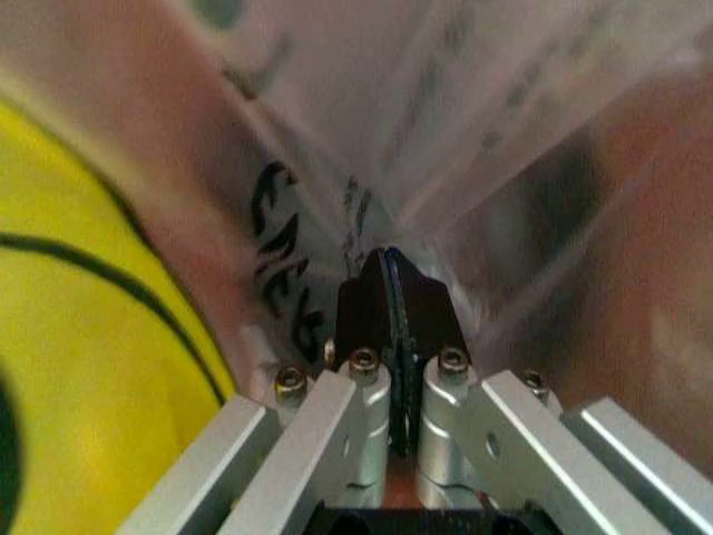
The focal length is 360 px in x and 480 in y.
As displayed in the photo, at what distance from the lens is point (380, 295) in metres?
0.11

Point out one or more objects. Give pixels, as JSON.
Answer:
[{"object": "garbage bag", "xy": [323, 212]}]
